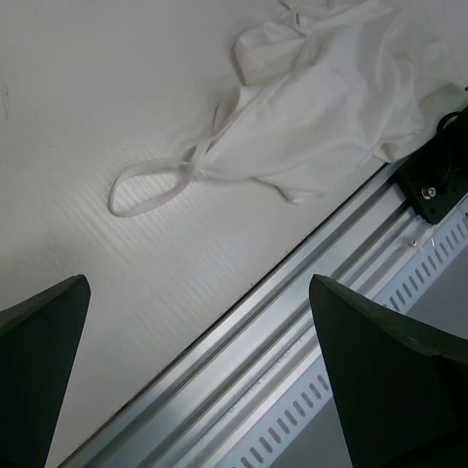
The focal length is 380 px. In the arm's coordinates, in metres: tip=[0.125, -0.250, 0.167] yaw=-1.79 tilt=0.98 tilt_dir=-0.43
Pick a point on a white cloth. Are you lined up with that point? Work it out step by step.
White cloth: at (348, 85)
Where the gripper would land if lowered vertically: (139, 273)
Offset right in the picture ≈ 0.172 m
Offset up in the picture ≈ 0.162 m
Picture right, in the arm's axes = (cos(yaw), sin(yaw)) = (cos(-1.79), sin(-1.79)) = (-0.217, -0.976)
Picture up, in the arm's axes = (-sin(yaw), cos(yaw)) = (0.976, -0.217)
Move = offset right * picture right + offset up * picture up = 0.172 * (-0.217, -0.976) + 0.162 * (0.976, -0.217) = (0.121, -0.203) m
Target = tip + move = (0.125, -0.250) + (0.121, -0.203) = (0.246, -0.453) m
Length of the move = sqrt(0.121^2 + (-0.203)^2) = 0.236 m
Lined up (within 0.02 m)? 0.236 >= 0.02, so no
